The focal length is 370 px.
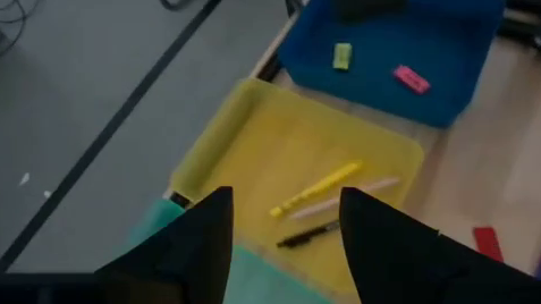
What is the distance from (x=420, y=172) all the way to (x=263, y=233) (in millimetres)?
211

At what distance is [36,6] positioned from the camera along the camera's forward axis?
2204 mm

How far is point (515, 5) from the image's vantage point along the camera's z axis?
532mm

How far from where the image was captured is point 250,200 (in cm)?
49.2

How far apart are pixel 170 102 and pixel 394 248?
167.7cm

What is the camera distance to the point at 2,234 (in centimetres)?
152.6

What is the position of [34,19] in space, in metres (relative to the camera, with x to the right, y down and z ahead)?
(-1.432, -0.802, 2.152)

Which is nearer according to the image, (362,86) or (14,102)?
(362,86)

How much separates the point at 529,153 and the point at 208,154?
39.9cm

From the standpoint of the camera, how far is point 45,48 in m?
2.011

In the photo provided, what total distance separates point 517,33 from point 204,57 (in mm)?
1431

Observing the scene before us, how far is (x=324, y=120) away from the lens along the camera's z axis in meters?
0.485

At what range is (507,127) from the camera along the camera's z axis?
467 millimetres

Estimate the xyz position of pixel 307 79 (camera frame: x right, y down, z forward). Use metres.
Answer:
(0.054, -0.104, 0.529)

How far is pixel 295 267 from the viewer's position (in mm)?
443

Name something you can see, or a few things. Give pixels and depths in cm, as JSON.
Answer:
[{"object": "yellow bin", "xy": [235, 129], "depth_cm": 52.9}, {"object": "dark pen", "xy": [305, 236], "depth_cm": 45.1}, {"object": "yellow stick", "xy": [317, 188], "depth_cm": 47.2}]

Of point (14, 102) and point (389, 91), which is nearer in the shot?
point (389, 91)
